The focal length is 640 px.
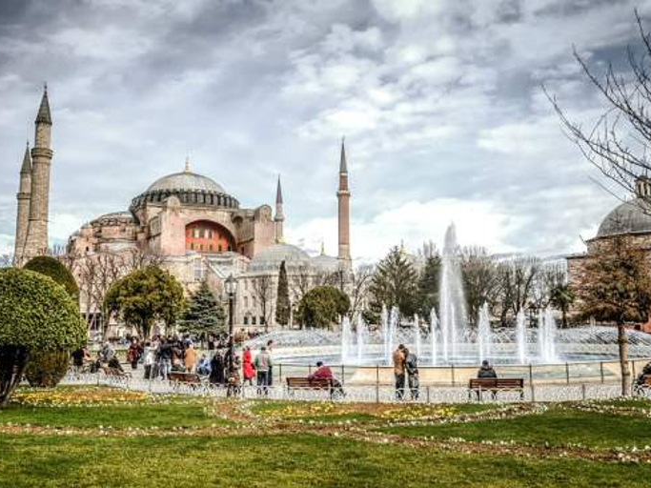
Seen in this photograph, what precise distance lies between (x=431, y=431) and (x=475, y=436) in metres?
0.62

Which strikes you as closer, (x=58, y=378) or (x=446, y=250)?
(x=58, y=378)

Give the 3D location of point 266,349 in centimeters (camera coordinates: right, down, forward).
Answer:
(-133, 236, 1442)

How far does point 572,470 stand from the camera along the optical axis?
6.07 metres

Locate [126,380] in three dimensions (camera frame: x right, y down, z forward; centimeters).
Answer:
(-458, 315, 1484)

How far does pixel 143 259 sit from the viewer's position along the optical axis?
47.8 meters

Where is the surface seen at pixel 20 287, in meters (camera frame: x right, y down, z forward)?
(-5.03, 0.72, 10.69)

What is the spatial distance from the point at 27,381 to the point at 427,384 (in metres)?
9.82

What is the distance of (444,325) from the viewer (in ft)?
90.4

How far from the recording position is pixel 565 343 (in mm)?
25592

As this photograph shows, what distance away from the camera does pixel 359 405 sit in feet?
35.7

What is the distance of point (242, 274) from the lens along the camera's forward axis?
5550 centimetres

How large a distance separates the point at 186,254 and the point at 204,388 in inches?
1804

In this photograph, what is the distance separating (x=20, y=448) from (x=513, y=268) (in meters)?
45.8

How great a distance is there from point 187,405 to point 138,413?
121 centimetres

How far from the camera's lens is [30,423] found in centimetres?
923

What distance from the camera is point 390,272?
137ft

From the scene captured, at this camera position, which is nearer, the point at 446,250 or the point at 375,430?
the point at 375,430

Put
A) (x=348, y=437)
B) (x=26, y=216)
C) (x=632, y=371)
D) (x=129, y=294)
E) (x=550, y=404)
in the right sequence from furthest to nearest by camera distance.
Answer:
(x=26, y=216), (x=129, y=294), (x=632, y=371), (x=550, y=404), (x=348, y=437)

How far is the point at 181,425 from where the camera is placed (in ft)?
29.4

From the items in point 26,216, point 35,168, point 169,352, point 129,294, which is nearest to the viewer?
point 169,352

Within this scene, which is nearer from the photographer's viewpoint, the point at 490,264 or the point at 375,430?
the point at 375,430

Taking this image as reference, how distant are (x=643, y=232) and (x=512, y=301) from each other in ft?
31.6
